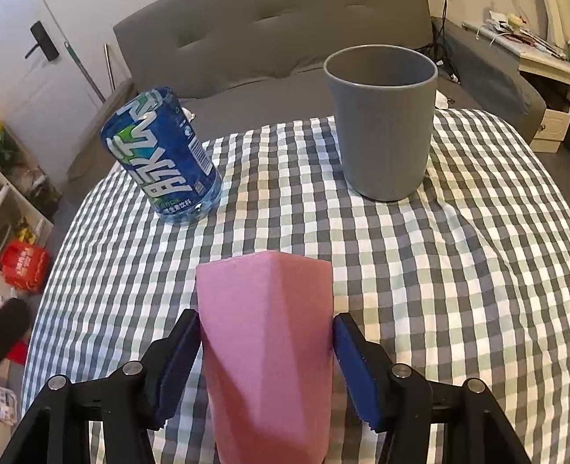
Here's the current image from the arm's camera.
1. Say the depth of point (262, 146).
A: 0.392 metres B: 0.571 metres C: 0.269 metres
C
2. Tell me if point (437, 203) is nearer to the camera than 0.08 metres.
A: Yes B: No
B
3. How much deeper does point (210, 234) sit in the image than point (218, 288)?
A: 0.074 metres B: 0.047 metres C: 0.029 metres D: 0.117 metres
D
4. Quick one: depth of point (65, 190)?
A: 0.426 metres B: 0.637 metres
B
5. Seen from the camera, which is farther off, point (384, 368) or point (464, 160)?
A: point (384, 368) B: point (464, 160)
B
